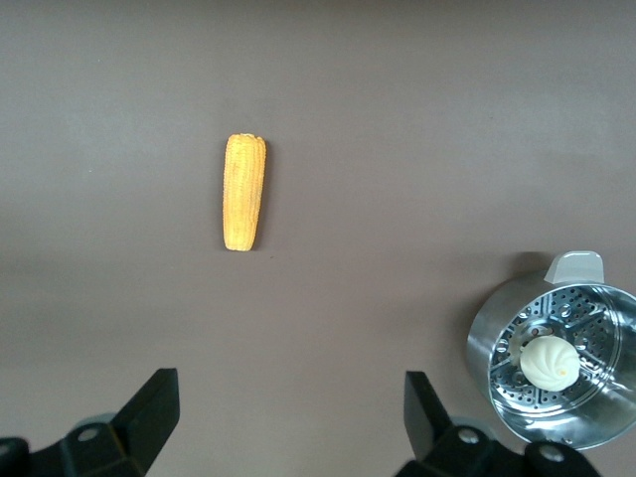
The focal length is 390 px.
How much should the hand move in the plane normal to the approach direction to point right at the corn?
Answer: 8.5cm to the left; 10.5cm up
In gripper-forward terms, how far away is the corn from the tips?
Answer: 34.8cm
